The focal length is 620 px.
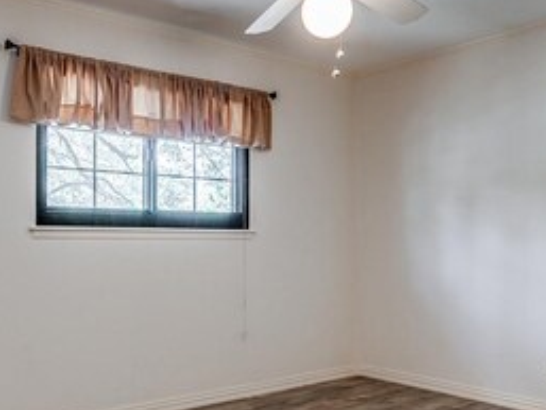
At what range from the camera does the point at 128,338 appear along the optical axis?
3.80 meters

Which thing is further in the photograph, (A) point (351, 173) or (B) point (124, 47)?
(A) point (351, 173)

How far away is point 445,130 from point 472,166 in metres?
0.35

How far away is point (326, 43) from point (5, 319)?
2.80 m

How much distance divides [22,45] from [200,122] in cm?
122

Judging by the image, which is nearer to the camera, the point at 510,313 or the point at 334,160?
the point at 510,313

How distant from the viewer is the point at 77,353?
3.58m

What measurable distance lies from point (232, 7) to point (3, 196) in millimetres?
1741

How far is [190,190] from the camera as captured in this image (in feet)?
13.9

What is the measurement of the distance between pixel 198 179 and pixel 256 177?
49cm

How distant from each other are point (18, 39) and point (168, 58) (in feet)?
3.27

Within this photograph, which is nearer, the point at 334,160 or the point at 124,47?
the point at 124,47

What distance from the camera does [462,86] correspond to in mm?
4583

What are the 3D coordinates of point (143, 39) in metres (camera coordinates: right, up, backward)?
(-0.85, 1.06, -3.97)

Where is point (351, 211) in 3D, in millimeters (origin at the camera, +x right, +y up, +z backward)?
(641, -59, -5258)

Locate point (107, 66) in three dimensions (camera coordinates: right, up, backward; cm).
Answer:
(-101, 83, -372)

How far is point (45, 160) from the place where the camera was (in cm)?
353

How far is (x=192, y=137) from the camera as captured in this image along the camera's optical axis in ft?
13.5

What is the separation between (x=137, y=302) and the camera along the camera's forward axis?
3.86m

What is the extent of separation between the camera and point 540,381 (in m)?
4.07

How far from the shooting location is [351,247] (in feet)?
17.2
